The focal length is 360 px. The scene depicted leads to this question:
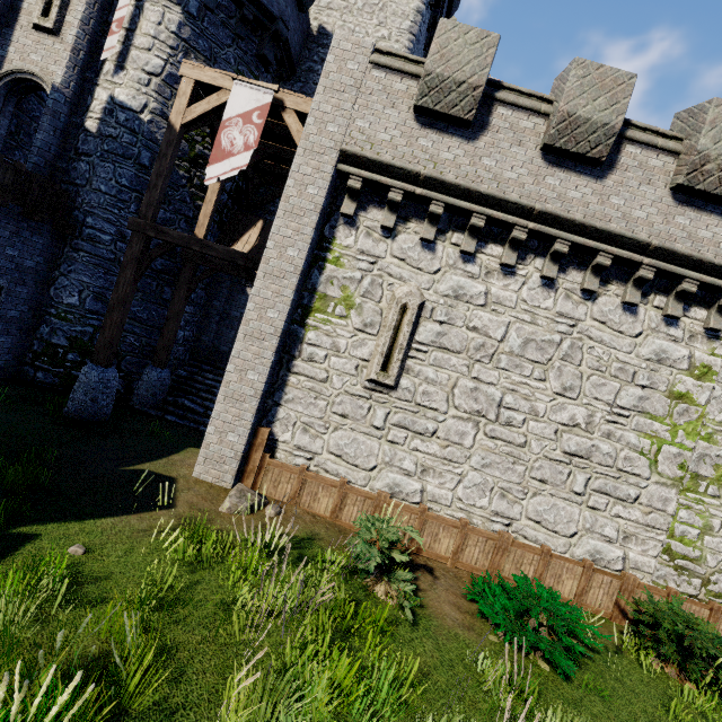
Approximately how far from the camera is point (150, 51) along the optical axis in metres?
11.1

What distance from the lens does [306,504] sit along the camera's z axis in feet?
28.2

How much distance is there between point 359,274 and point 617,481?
7.89m

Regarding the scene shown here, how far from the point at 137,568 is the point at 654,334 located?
11.3 m

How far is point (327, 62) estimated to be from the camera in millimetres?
8328

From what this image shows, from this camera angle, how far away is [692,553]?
27.8 ft

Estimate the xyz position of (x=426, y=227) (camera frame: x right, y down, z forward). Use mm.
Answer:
(1572, -3185, 8602)

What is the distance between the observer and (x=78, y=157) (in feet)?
36.5

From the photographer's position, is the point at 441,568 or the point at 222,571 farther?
the point at 441,568

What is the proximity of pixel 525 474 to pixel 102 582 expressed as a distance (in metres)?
8.28

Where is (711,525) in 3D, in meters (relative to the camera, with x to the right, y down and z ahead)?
(8.22, 3.85, 8.47)

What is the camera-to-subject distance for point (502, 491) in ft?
28.4

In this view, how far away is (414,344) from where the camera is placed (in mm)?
8734

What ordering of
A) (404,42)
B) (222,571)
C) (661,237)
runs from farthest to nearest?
(404,42)
(661,237)
(222,571)

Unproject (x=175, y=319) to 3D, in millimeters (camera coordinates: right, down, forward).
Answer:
(-6257, -1388, 12172)

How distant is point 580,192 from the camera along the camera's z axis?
8141 millimetres

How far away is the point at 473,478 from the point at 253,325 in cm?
635

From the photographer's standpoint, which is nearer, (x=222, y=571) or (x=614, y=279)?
(x=222, y=571)

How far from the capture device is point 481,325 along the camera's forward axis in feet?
28.5

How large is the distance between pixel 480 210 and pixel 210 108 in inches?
295

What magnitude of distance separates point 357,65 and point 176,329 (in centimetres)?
936

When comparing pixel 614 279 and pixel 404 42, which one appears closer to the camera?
pixel 614 279

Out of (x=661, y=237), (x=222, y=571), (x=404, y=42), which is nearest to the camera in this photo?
(x=222, y=571)
